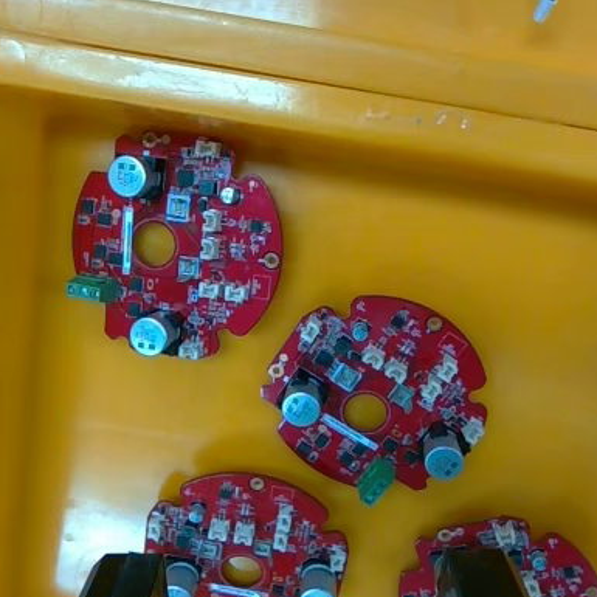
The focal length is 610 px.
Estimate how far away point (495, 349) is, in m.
0.265
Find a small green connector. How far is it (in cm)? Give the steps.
Location: (89, 289)
Edges: (67, 286), (118, 291)
Apparent span = √((118 − 67)² + (291 − 286)²) = 51 px
Real span ≈ 2.0 cm
Distance from the camera = focal length × real span / apparent span = 610 × 2.0 / 51 = 23.9 cm
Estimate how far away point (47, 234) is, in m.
0.261
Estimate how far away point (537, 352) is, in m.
0.265
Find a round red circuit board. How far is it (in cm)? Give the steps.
Location: (419, 368)
Edges: (292, 334), (467, 451)
Apparent span = √((467 − 292)² + (451 − 334)²) = 211 px
Real span ≈ 8.8 cm
Distance from the camera = focal length × real span / apparent span = 610 × 8.8 / 211 = 25.4 cm
